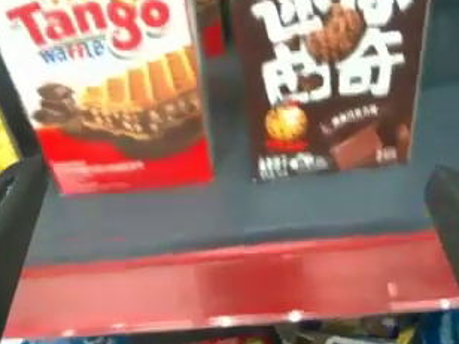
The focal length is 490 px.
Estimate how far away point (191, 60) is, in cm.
25.1
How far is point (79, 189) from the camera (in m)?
0.311
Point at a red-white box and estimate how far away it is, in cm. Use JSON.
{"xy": [111, 58], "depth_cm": 25.4}
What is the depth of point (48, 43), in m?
0.250
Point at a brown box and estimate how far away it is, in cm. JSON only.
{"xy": [333, 52], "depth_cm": 24.4}
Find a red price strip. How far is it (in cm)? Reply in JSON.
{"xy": [212, 282], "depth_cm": 26.2}
